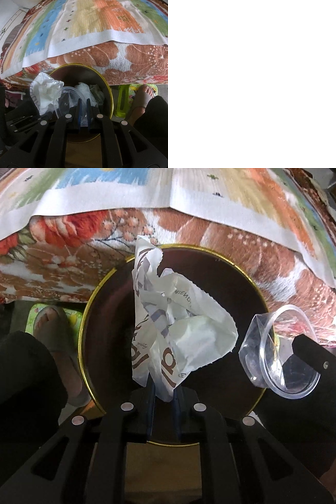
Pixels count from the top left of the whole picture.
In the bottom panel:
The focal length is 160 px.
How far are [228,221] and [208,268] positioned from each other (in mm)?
72

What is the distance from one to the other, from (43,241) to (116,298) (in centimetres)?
13.8

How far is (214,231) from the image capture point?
14.3 centimetres

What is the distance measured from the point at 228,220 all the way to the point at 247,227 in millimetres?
25

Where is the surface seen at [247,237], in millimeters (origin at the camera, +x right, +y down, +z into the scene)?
(94, -115, 143)

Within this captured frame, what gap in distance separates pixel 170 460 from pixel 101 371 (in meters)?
0.189

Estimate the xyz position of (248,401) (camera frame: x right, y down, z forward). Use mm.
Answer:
(112, 89, 185)

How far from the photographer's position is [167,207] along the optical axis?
4.65 inches

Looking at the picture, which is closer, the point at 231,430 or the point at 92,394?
the point at 231,430

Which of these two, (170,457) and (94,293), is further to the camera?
(170,457)

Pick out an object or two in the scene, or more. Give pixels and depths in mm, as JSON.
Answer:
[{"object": "bed", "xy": [251, 245], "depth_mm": 150}, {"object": "gold-rimmed bin", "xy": [87, 312], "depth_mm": 146}]

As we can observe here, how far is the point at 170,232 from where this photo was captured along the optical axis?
0.148m

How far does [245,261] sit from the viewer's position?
0.561 ft

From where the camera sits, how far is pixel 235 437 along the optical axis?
0.058m

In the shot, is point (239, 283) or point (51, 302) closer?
point (239, 283)

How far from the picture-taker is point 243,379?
0.709ft

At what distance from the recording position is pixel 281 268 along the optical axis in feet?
0.548

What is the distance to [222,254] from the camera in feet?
0.557
